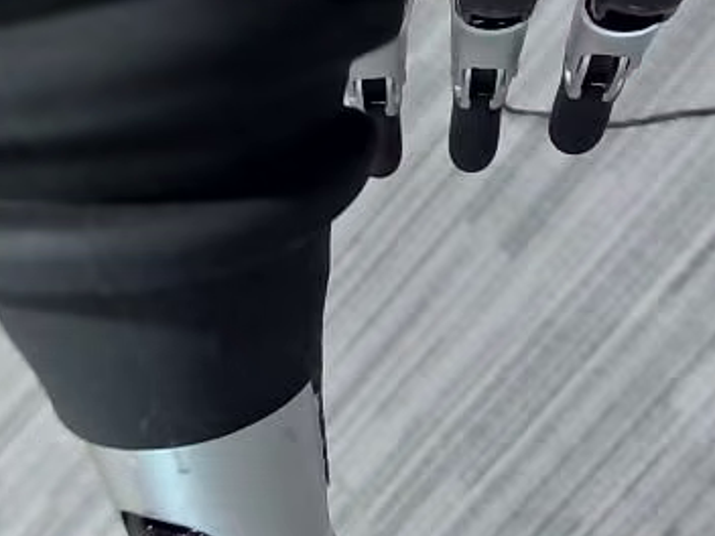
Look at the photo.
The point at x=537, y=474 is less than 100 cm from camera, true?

Yes.

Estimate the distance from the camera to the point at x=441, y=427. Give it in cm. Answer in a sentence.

It's roughly 68.7 cm from the lens.

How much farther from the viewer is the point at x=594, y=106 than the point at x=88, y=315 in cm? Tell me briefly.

by 12.6 cm

